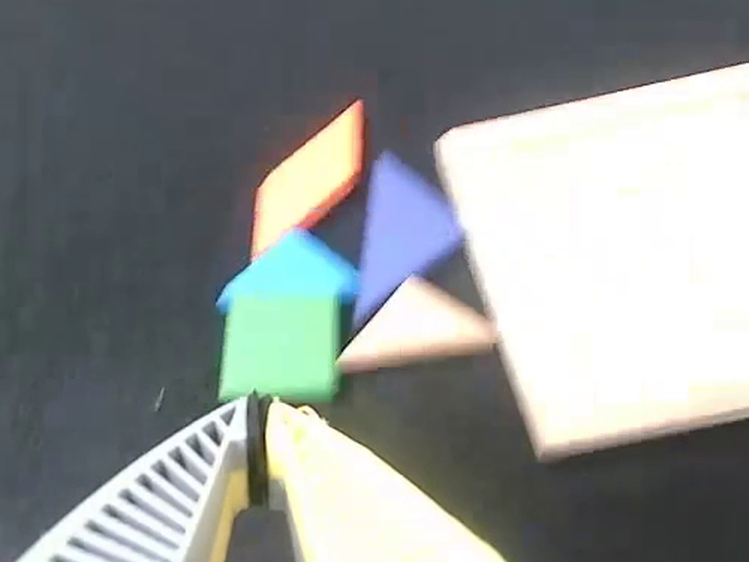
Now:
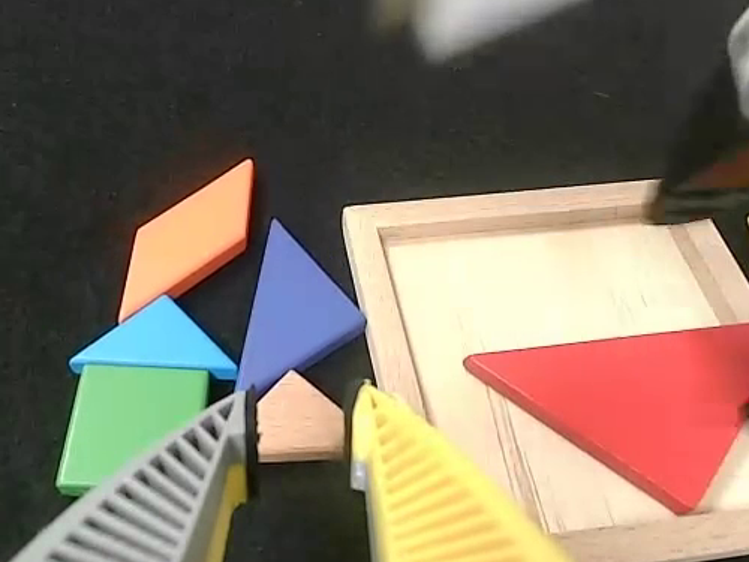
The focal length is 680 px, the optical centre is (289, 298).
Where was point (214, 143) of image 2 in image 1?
[322, 92]
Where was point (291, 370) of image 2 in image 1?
[411, 275]
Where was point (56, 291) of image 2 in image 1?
[202, 237]
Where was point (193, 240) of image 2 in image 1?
[313, 178]
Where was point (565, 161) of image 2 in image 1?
[667, 55]
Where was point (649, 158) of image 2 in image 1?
out of view
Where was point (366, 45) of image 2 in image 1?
out of view
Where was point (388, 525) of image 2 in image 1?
on the gripper
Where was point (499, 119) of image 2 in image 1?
[595, 25]
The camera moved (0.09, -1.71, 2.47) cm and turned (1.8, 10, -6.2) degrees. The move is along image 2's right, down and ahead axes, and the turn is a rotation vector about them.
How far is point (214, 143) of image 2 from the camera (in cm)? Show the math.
Same point in image 1: (322, 92)
Lens distortion: small
Corrected for the turn = (322, 92) rotated by (-1.8, -10, 6.2) degrees = (224, 113)
Parallax in y = 113 − 143 = -30 px
Pixels from centre = 113 − 298 = -185 px
Depth = (focal length × move down − pixels from centre × move ahead) / parallax = (680 × (-1.71) − (-185) × 2.47) / (-30) = (-1162.8 − (-456.95)) / (-30) = -705.85 / (-30) = 23.5 cm
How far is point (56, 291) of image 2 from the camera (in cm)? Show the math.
Same point in image 1: (202, 237)
Lens distortion: small
Corrected for the turn = (202, 237) rotated by (-1.8, -10, 6.2) degrees = (84, 241)
Parallax in y = 241 − 291 = -50 px
Pixels from centre = 241 − 298 = -57 px
Depth = (focal length × move down − pixels from centre × move ahead) / parallax = (680 × (-1.71) − (-57) × 2.47) / (-50) = (-1162.8 − (-140.79)) / (-50) = -1022.01 / (-50) = 20.4 cm
